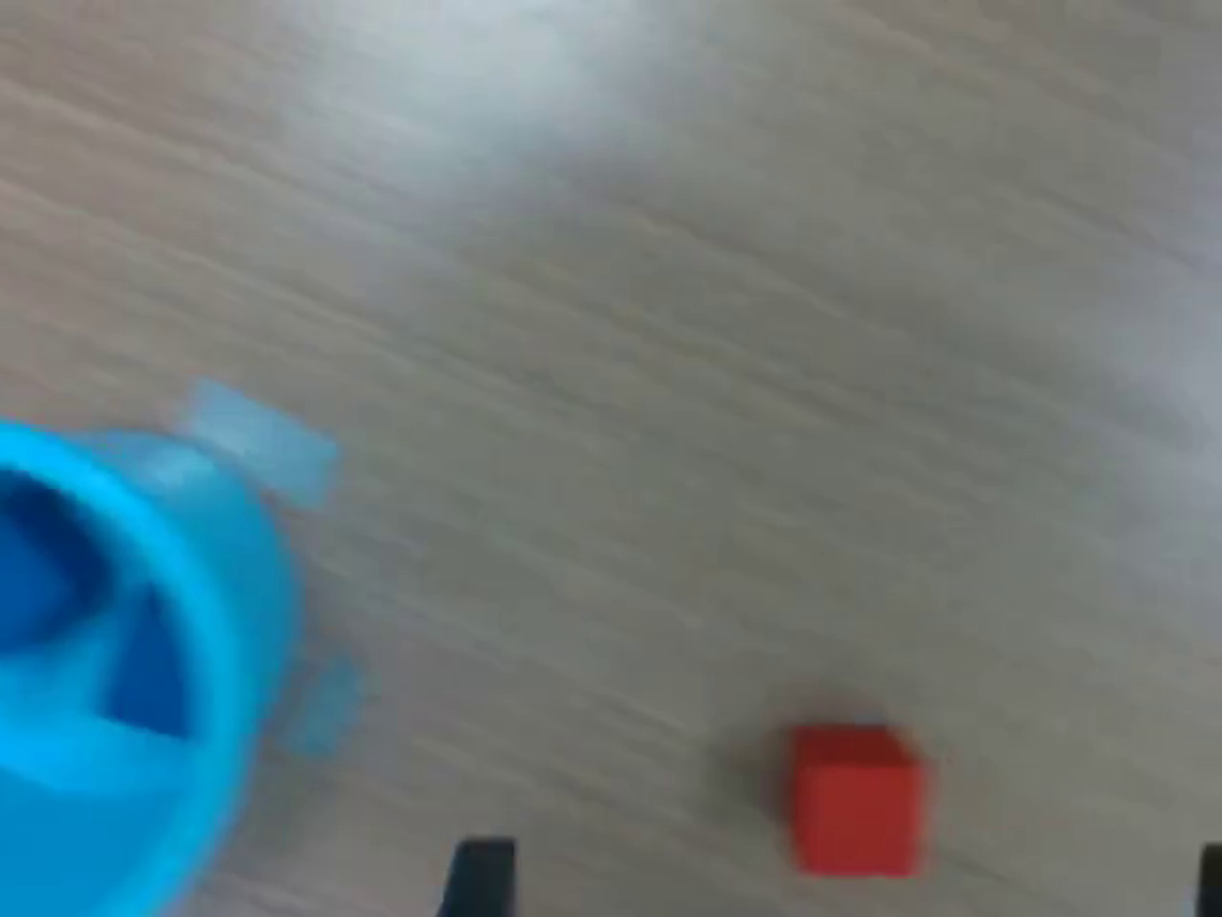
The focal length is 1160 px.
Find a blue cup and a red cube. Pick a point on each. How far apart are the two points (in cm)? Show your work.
Blue cup: at (117, 812), depth ≈ 24.1 cm
Red cube: at (860, 782), depth ≈ 24.9 cm
Gap in the image plane ≈ 15.4 cm
Depth gap = 24.9 - 24.1 = 0.8 cm
Total distance = √(gap in the image plane² + depth gap²) = √(15.4² + 0.8²) = 15.4 cm
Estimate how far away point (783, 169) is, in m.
0.258
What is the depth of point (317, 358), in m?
0.260
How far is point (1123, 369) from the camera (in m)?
0.265
